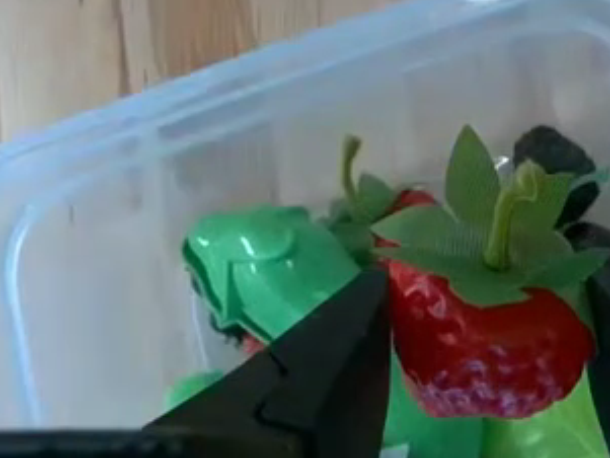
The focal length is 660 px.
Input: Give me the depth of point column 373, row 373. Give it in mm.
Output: 87 millimeters
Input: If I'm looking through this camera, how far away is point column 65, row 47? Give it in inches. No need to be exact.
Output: 10 inches
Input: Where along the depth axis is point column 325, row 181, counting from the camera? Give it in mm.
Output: 216 millimeters
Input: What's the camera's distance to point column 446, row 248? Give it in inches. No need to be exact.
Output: 4 inches
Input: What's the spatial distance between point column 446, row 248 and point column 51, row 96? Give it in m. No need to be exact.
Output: 0.19 meters
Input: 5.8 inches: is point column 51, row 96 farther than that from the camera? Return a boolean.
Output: True
